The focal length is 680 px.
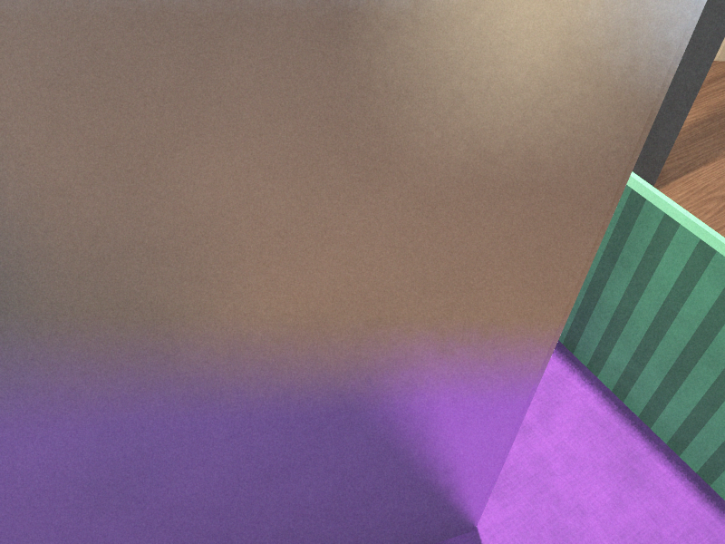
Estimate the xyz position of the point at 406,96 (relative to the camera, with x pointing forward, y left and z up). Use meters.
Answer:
(0.254, -0.016, 0.065)

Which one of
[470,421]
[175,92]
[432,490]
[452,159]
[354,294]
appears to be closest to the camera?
[175,92]

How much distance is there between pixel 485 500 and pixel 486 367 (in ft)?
0.768

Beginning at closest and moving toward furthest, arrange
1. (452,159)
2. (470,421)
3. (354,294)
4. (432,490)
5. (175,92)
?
1. (175,92)
2. (452,159)
3. (354,294)
4. (470,421)
5. (432,490)

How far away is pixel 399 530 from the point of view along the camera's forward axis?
0.580 m

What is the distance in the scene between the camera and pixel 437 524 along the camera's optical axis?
23.58 inches

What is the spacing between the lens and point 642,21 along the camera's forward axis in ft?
0.870

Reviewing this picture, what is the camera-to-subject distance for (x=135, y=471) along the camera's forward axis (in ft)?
1.243

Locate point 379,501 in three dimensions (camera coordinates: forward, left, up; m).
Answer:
(0.521, -0.013, -0.175)

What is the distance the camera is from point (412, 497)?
53.6 cm

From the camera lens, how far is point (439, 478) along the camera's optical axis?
526 millimetres

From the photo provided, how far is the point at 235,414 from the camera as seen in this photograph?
1.216 ft

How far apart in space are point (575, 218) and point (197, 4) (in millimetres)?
216

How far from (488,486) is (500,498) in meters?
0.109

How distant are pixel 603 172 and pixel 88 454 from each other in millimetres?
294

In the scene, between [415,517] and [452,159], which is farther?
[415,517]

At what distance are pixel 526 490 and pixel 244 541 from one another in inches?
12.16

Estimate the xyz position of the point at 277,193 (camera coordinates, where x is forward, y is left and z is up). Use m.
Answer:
(0.268, 0.033, 0.031)

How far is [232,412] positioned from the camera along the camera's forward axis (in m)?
0.369

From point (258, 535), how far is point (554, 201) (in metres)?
0.325

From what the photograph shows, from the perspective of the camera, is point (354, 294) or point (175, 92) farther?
point (354, 294)

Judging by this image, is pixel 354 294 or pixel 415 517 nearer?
pixel 354 294

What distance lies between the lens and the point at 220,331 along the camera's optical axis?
0.317 metres
